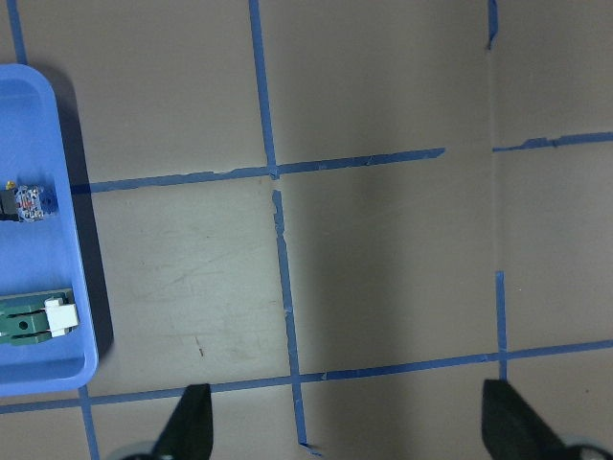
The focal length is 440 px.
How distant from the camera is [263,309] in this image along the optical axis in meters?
0.493

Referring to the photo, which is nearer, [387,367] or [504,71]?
[504,71]

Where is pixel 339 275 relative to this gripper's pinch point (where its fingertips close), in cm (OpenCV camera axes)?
(2.1, -0.9, 33.0)

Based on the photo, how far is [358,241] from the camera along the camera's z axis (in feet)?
1.592

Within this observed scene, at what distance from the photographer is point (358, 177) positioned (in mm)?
475

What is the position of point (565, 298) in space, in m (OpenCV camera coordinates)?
(0.291, 0.076, 0.504)

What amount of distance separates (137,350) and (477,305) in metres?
0.384

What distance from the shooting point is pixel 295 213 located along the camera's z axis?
47.8cm

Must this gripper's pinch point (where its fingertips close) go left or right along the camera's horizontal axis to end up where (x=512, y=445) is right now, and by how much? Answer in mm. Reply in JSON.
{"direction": "right", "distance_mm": 44}

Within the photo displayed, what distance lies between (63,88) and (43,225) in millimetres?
144

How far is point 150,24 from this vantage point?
44.5 centimetres

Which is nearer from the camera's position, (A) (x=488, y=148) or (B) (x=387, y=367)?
(A) (x=488, y=148)

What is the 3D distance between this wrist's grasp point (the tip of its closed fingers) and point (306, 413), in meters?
0.385

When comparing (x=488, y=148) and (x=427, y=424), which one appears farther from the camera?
(x=427, y=424)

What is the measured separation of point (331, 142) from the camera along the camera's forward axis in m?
0.468

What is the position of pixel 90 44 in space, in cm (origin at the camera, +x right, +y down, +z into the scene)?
(-22.0, -18.8, 44.6)

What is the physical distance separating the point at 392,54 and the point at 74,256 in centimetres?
38.3

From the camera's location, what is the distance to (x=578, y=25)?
1.509 ft

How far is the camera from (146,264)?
481 mm

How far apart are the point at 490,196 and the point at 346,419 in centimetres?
30.0

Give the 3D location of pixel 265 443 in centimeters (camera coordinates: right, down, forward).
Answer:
(-5.1, 24.6, 51.7)

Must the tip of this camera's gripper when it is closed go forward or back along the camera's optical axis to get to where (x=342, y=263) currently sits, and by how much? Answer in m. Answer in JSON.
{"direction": "forward", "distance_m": 0.328}

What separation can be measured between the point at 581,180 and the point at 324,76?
30.2 cm

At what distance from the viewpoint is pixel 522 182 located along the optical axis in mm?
482

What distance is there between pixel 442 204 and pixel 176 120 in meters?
0.295
